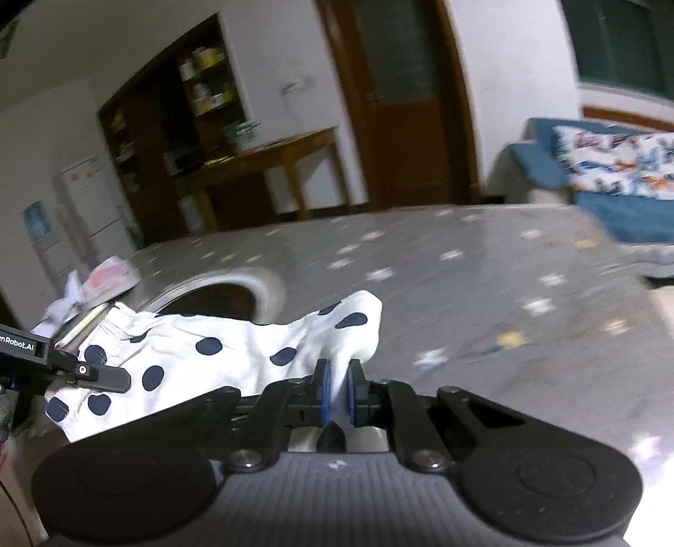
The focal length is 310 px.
1. Work out how far the spot at pixel (187, 66) is from the camera's viewpoint.
~2.08 m
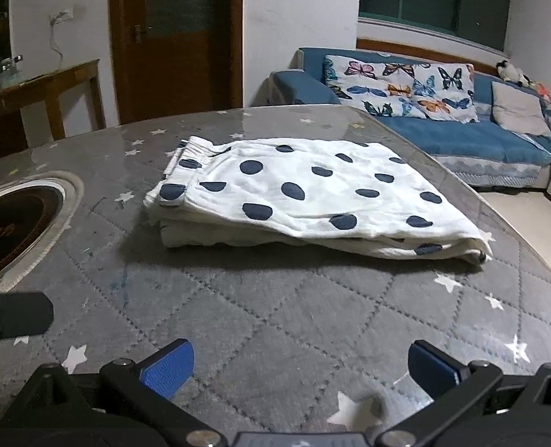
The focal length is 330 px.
2. Work out how far the spot at pixel (511, 354) is from the camera's viewpoint.
~0.16 m
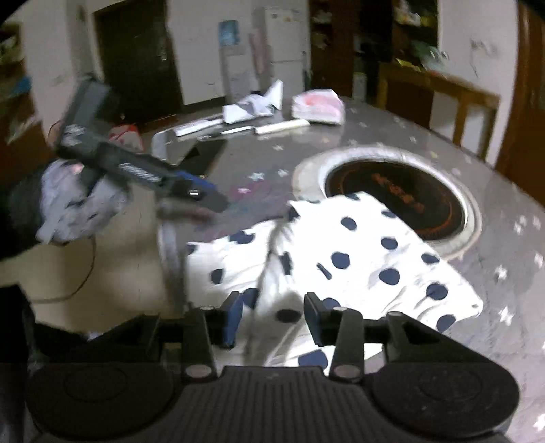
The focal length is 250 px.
3. Work out how far the spot at pixel (191, 27) is from the camera's viewpoint.
~2.39 m
